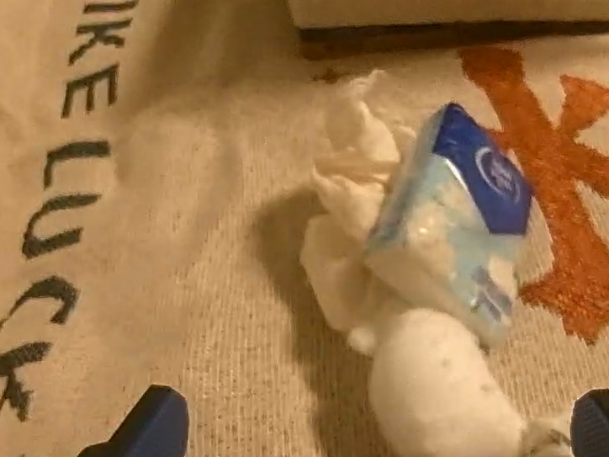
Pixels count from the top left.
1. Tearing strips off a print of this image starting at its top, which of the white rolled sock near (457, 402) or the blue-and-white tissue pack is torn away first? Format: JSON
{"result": "the blue-and-white tissue pack"}
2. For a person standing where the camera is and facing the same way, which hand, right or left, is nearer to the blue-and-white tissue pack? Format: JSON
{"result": "right"}
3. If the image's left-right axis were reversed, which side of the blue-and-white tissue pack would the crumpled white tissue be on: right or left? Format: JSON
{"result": "right"}
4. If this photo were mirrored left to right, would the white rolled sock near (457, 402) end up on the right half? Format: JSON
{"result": "no"}
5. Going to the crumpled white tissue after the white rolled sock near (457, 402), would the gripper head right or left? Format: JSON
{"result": "left"}
